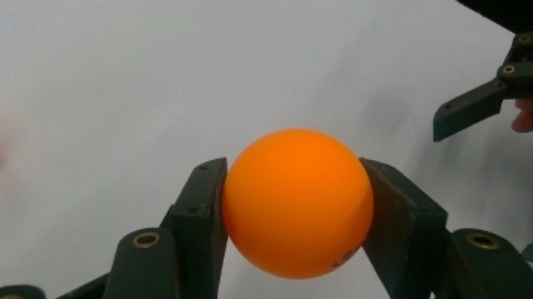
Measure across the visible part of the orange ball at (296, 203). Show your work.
True span: about 3.8 cm
Opposite edges: (222, 203), (372, 203)
Span in pixels = 372 - 222 = 150 px
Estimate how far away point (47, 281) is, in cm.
14.5
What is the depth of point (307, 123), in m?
0.221
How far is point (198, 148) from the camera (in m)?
0.193
